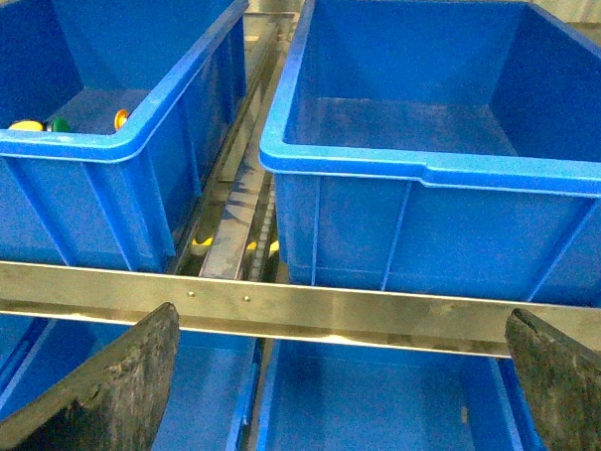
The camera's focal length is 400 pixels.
Input: Is the metal rail at pixel <301, 304> or the box at pixel <430, 165> the nearer one? Answer in JSON.
Output: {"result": "box"}
Input: How far does the point at <144, 163> lie from the point of view of this shot? Answer in cm. A rough figure will do. Answer in JSON.
Output: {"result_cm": 33}
Input: am i right that the point at <23, 274> is further from camera than the point at <583, 199>
Answer in JSON.
Output: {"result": true}
